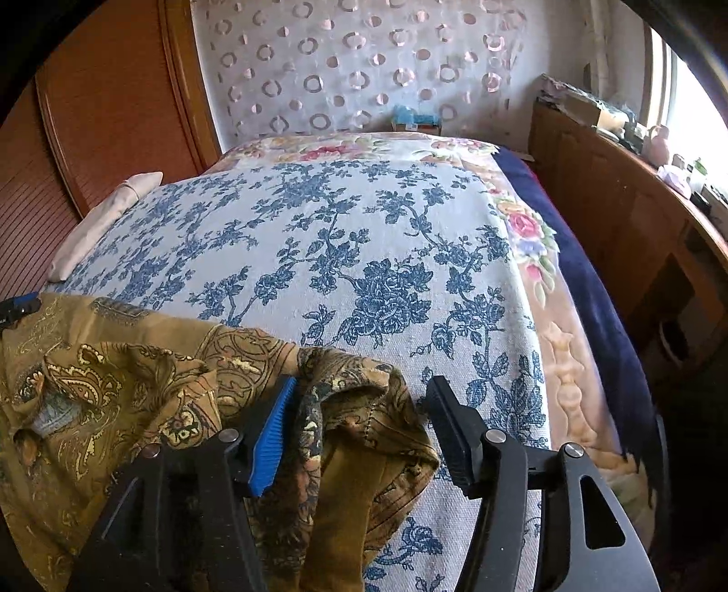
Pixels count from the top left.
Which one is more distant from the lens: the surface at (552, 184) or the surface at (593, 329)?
surface at (552, 184)
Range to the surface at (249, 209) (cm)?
26.5
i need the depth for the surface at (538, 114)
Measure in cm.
125.9
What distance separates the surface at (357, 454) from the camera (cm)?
11.0
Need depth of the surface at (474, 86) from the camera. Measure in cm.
128.7
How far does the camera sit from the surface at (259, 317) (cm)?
16.9
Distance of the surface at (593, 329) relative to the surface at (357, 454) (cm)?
53.5
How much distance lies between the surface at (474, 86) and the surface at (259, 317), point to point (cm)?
201.3
